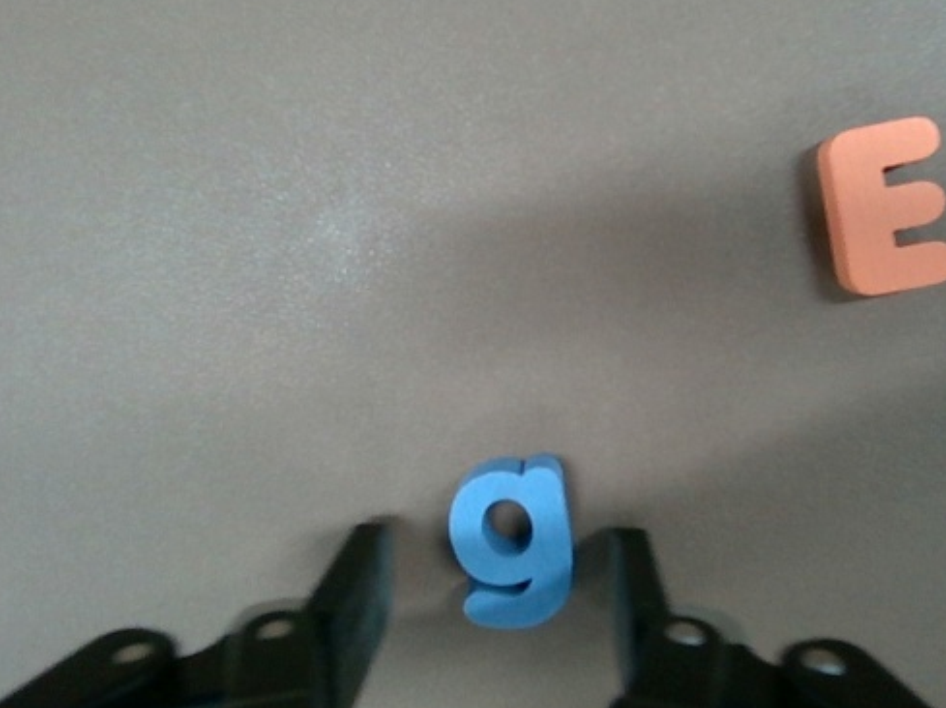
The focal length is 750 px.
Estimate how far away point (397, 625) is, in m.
0.159
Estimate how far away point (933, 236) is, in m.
0.147
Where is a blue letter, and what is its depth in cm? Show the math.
Location: (521, 577)
Edge pixels: (498, 458), (526, 626)
Span in pixels = sqrt((526 - 498)^2 + (626 - 458)^2) = 170 px
Real span: about 3.4 cm
Depth = focal length * real span / span in pixels = 750 * 3.4 / 170 = 15.0 cm
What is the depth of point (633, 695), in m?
0.097
